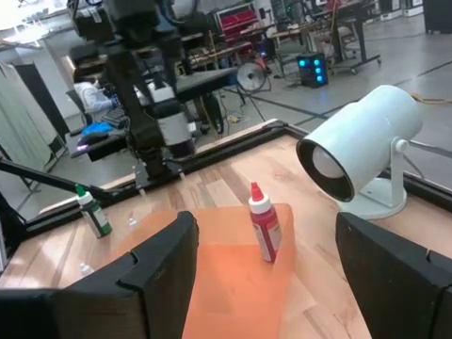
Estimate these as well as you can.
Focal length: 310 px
Question: Along the tool's pointing axis, how far past the tip is the red bottle? Tell me briefly.
Answer: Around 25 centimeters forward.

